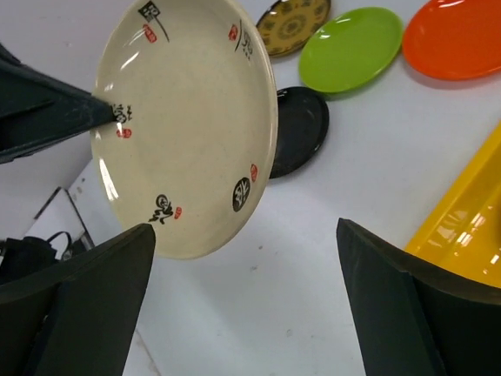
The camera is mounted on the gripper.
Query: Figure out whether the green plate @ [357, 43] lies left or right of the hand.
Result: right
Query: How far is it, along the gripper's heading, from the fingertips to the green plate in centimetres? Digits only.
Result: 38.4
